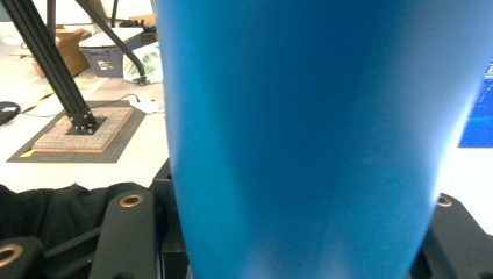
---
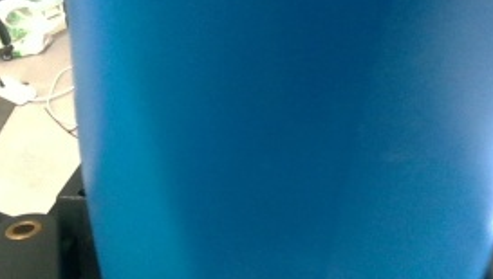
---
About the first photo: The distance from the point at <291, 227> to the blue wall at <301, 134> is 20 mm.
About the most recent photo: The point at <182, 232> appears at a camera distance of 54 mm.
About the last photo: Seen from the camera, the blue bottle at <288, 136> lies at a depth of 46 mm.
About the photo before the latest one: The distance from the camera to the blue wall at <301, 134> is 42 mm.
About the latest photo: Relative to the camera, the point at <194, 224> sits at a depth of 53 mm.
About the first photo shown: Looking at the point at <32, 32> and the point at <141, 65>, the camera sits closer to the point at <32, 32>.
